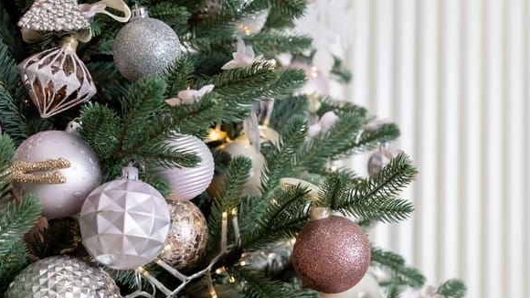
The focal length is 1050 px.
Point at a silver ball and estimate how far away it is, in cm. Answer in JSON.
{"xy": [72, 175], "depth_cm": 91.4}
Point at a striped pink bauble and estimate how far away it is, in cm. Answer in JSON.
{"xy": [188, 175], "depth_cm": 101.5}
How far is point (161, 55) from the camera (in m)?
0.995
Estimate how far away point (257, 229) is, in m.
1.064
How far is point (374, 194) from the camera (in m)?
1.012
